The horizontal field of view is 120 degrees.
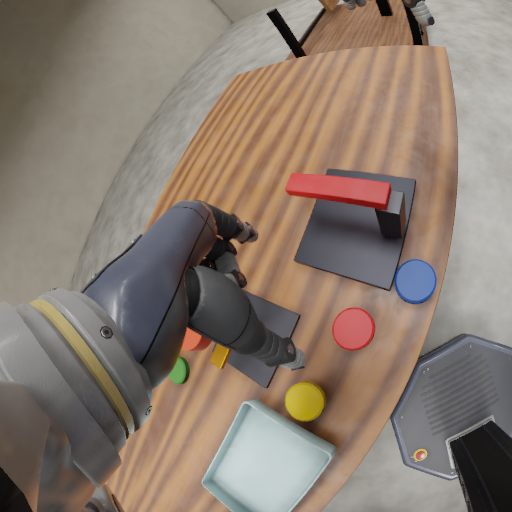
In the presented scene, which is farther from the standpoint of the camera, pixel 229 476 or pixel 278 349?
pixel 229 476

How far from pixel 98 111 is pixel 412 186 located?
190.26 inches

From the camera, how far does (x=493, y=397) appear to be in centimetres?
41.3

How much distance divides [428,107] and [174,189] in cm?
70.2

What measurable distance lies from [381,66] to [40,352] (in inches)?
28.52

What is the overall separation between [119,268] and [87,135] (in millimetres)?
4727

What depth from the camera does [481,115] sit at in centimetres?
84.4

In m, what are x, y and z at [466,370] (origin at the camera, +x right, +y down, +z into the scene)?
(0.661, 0.359, 0.508)

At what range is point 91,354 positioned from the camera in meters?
0.05

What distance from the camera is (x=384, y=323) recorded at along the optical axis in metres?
0.29

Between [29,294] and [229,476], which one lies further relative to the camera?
[29,294]

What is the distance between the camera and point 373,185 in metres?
0.26

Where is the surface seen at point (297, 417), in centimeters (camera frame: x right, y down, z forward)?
(5.9, 23.1, 29.5)

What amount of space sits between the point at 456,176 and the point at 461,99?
1.48 m

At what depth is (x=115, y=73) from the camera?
3.10m

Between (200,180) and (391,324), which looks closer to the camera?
(391,324)

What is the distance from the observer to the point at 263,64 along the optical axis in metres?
2.32

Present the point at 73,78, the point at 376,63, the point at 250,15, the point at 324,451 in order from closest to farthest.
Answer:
1. the point at 324,451
2. the point at 376,63
3. the point at 73,78
4. the point at 250,15

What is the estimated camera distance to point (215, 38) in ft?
14.00

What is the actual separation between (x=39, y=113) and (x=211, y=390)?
186.06 inches

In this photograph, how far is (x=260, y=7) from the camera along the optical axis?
3.65m

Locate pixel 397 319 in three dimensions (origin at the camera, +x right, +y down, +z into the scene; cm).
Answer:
(18.9, 8.5, 28.2)

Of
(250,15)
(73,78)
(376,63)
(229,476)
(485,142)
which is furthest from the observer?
(250,15)
